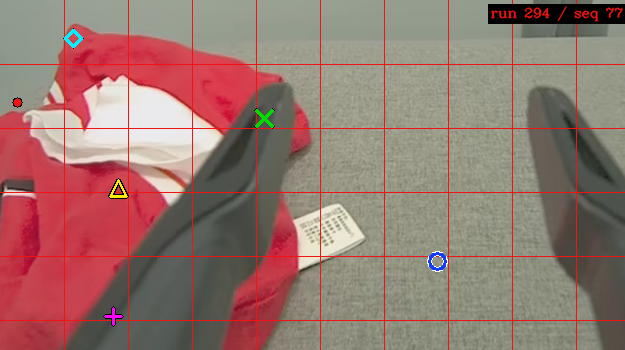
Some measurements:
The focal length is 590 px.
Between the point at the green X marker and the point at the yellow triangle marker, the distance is 14.7 cm.
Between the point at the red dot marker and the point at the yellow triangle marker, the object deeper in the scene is the point at the red dot marker.
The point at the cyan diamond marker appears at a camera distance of 37.8 cm.
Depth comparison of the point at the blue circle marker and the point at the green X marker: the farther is the point at the blue circle marker.
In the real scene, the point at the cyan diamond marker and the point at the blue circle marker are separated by 27.0 cm, point to point.
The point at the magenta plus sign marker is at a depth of 6.9 cm.
